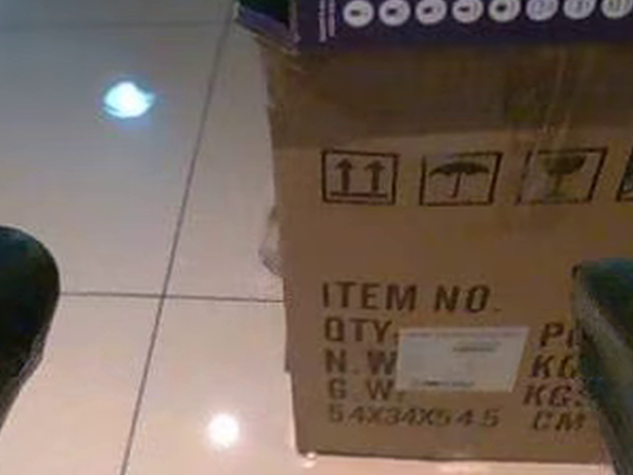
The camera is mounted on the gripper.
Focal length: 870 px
- how far apart the point at x=293, y=224 and the point at x=386, y=386
[millimeters]
= 230
- How much distance separates the camera from the point at x=293, y=224? [millimeters]
= 592
- Given the point at x=348, y=90 and the point at x=141, y=435, return the one farther from the camera.
= point at x=141, y=435
- Is the point at x=423, y=167 nearer than 1000 mm to the camera or not?
= Yes
- which one closer to camera, the point at x=452, y=371 or the point at x=540, y=241?
= point at x=540, y=241
- Along the viewing direction, how far away is the point at x=386, y=386? [millimeters]
= 760
